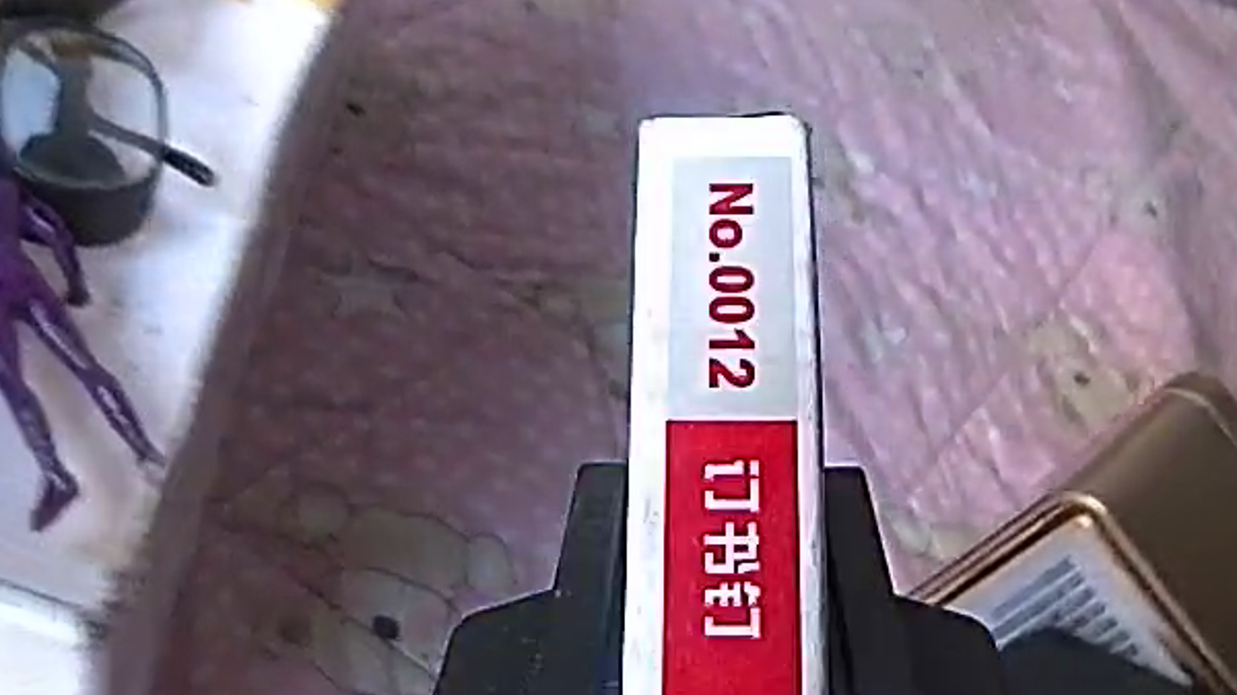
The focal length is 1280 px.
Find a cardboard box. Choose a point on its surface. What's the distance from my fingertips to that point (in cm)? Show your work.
Where the fingertips would meet: pixel (705, 509), depth ≈ 13.1 cm
Cardboard box: pixel (720, 543), depth ≈ 9.0 cm
Ahead = object depth − fingertip depth = 9.0 − 13.1 = -4.1 cm
Right of the fingertips ≈ 0.1 cm
Down from the fingertips ≈ -0.8 cm
Distance = √(ahead² + right² + down²) = √((-4.1)² + 0.1² + (-0.8)²) = 4.2 cm
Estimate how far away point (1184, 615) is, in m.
0.15
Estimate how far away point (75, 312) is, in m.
0.30
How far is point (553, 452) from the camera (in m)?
0.34
